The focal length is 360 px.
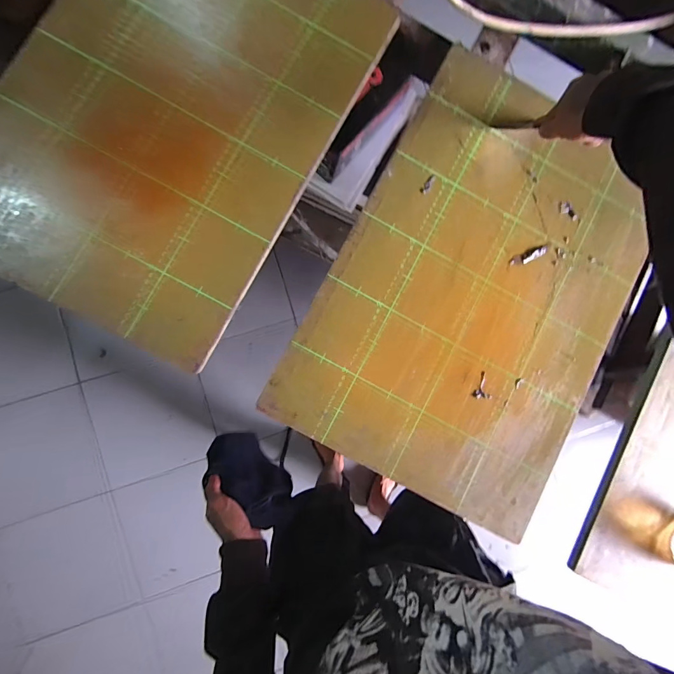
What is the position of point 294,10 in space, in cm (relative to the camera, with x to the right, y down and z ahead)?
(-5.9, -45.5, 50.4)

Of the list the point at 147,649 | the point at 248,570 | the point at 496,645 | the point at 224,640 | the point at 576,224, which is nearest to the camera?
the point at 496,645

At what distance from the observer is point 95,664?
122.7cm

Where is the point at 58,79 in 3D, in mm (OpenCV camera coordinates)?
(-350, -324, 454)

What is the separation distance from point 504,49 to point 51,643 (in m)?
2.031

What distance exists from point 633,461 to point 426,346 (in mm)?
333

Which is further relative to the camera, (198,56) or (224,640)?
(198,56)

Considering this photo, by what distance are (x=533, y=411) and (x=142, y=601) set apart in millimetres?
1587

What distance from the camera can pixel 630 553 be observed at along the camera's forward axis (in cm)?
49.7

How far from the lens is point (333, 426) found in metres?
0.481

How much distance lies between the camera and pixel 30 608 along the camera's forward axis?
125.3cm

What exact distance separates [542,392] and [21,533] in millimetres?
1765

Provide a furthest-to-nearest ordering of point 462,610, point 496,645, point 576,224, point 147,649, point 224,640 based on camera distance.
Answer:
1. point 147,649
2. point 576,224
3. point 224,640
4. point 462,610
5. point 496,645

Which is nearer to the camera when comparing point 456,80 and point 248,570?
point 248,570

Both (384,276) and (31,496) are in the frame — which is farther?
(31,496)

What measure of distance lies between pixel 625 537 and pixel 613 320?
0.301 metres

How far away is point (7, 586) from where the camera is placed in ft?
4.109

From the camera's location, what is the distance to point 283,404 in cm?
47.3

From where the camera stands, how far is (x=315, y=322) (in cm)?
49.0

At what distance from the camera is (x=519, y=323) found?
0.510 metres

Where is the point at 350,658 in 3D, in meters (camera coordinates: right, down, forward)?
(0.013, 0.304, 0.342)

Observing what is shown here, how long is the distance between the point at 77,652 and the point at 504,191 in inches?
72.89

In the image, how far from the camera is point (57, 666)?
1201mm
